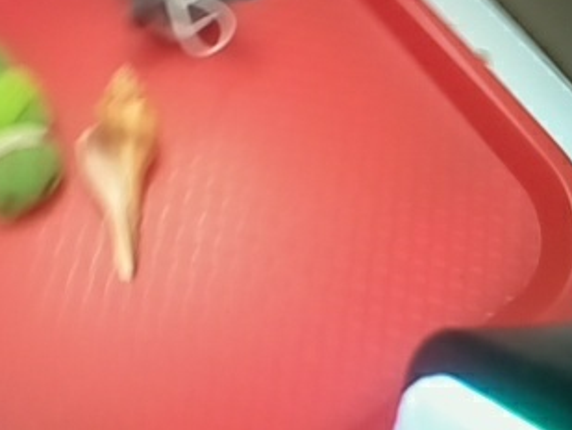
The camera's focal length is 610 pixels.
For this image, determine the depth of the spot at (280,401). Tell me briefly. About 26.0 centimeters.
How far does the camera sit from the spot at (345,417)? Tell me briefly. About 26.2 centimeters.
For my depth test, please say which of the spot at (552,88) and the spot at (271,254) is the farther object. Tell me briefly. My answer is the spot at (552,88).
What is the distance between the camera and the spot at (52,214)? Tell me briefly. Roughly 26.5 centimeters from the viewpoint.
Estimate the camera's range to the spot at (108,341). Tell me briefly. It's about 25.5 centimeters away.
